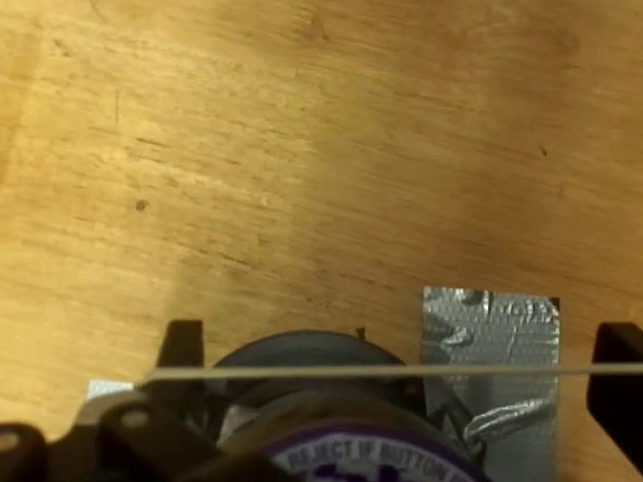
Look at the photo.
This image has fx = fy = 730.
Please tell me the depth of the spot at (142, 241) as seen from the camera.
10.2 in.
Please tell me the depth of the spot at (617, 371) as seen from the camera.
6.0 in.
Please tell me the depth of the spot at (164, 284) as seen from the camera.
10.2 in.
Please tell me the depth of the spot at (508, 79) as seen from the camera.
10.8 in.
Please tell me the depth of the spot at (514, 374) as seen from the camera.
10.3 in.
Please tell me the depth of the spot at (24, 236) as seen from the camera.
10.1 in.
